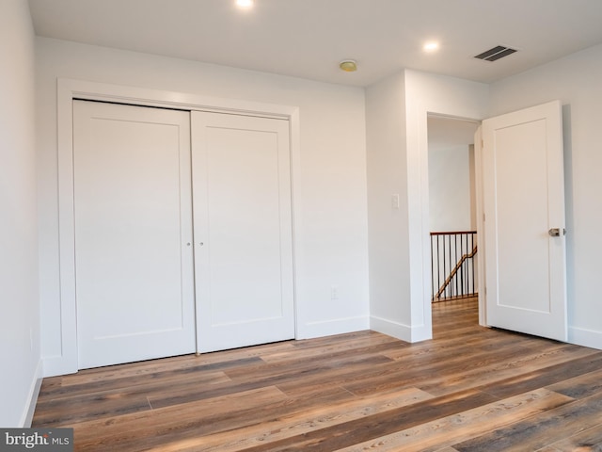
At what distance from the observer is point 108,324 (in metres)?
3.18

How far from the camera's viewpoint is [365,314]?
13.8 ft

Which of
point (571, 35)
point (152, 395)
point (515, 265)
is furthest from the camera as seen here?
point (515, 265)

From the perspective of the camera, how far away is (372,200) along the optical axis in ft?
13.6

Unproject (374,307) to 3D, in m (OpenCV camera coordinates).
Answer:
(0.73, 0.81, 4.15)

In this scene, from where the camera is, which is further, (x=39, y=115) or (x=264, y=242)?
(x=264, y=242)

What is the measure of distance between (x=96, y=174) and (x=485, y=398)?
305 cm

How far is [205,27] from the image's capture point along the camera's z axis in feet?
9.53

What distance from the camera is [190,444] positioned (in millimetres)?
1978

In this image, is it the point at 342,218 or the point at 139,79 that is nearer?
the point at 139,79

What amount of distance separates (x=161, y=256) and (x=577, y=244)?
3.46 m

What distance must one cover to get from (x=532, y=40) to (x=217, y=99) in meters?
2.53

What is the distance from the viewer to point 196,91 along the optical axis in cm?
347

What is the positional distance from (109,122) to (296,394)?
242 centimetres

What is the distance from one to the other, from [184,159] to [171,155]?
107 millimetres

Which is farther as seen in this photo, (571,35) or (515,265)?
(515,265)

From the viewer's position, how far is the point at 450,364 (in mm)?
3082

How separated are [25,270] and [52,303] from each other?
0.86 m

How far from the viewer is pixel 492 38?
124 inches

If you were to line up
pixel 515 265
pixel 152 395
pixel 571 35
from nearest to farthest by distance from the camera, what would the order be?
pixel 152 395, pixel 571 35, pixel 515 265

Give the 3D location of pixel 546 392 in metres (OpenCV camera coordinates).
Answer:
(1.48, 1.00, 2.51)

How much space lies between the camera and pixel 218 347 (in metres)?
3.53

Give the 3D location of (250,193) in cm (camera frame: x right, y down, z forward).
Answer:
(-44, -29, 369)
